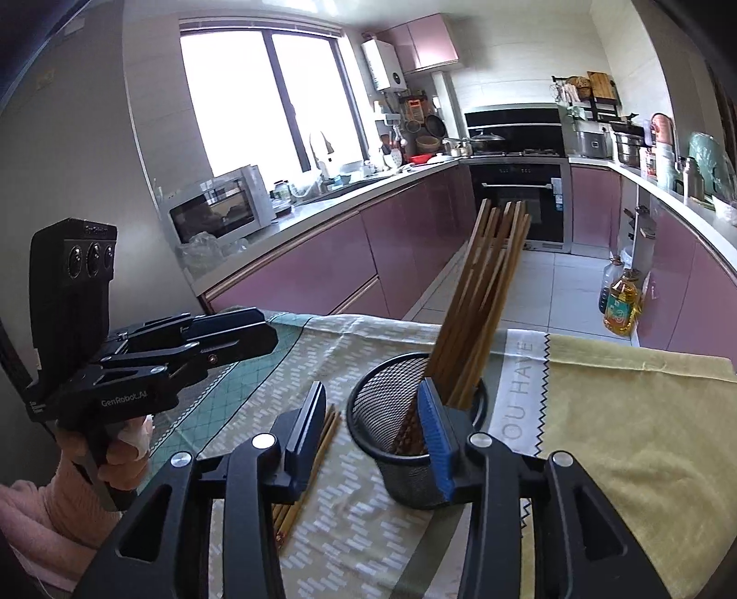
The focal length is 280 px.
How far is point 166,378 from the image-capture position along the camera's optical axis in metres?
0.098

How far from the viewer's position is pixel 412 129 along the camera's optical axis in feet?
7.246

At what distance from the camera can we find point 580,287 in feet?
4.849

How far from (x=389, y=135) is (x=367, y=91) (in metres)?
0.446

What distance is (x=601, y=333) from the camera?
1125 mm

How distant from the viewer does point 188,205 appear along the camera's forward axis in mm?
725

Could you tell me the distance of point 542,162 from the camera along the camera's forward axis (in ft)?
5.106

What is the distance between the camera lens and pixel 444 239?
6.187 feet

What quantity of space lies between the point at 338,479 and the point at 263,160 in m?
1.696

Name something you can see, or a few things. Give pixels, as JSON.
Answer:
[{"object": "mustard-yellow panel", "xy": [622, 414]}]

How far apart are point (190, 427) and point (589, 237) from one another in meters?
2.501

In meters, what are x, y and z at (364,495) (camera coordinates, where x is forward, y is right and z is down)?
(0.210, -0.005, 0.152)

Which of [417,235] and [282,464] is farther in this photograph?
[417,235]

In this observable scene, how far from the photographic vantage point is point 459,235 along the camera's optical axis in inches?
83.59

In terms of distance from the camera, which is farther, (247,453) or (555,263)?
(555,263)

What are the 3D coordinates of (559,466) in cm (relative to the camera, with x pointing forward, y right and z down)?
(6.1, 5.5, 4.3)

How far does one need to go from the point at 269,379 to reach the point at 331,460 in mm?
170

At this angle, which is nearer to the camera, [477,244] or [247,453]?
[247,453]
